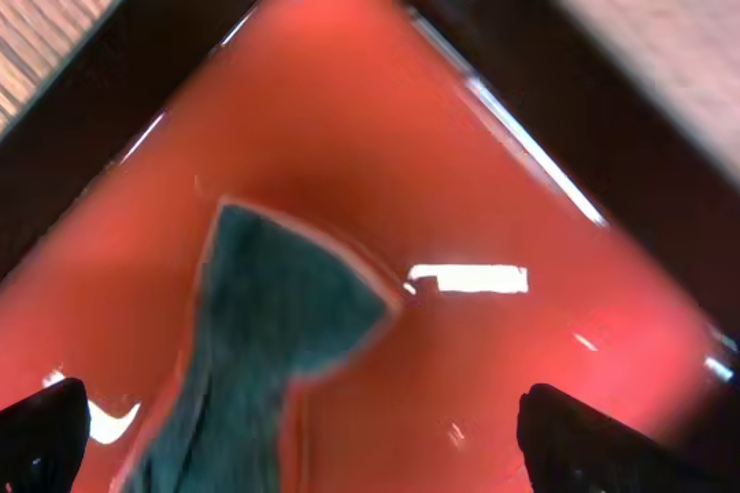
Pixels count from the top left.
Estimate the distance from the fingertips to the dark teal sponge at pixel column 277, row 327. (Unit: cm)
3.8
